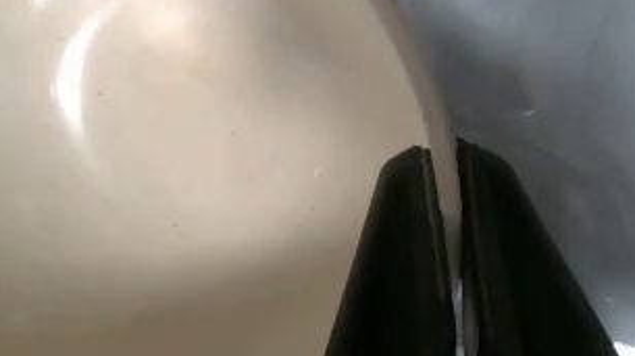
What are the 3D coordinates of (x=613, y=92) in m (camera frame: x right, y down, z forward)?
(0.290, -0.084, 0.642)

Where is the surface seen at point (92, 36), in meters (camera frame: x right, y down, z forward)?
(-0.054, -0.034, 0.173)

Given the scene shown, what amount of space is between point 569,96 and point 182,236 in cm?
56.7

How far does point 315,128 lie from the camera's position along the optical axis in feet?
0.523

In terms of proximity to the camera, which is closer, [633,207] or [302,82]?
[302,82]

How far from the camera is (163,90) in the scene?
17.3 centimetres

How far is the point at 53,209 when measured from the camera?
17.9 centimetres

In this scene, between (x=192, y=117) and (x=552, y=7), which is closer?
(x=192, y=117)

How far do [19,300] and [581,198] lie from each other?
599 mm

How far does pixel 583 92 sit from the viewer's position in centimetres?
65.3

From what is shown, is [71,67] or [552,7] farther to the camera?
[552,7]

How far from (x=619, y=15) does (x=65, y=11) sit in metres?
0.590

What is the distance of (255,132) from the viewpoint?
168 mm

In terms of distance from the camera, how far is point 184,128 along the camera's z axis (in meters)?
0.175

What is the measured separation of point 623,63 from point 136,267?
586 millimetres

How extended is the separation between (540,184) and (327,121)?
22.41 inches

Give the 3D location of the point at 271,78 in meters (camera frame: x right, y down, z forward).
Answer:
(-0.010, -0.024, 0.163)

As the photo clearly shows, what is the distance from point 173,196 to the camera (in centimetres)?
17.9

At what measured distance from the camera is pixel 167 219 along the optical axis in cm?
18.0

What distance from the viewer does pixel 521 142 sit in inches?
26.86

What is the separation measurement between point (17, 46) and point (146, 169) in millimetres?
41
